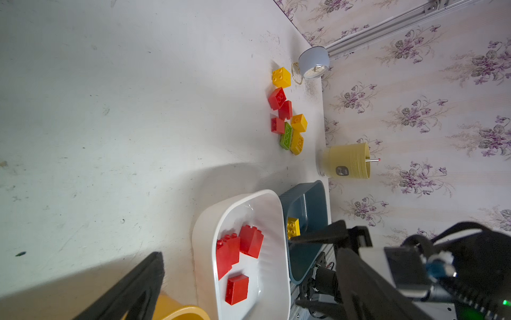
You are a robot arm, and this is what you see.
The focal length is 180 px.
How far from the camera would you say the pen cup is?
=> 60.9 centimeters
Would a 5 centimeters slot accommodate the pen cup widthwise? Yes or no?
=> no
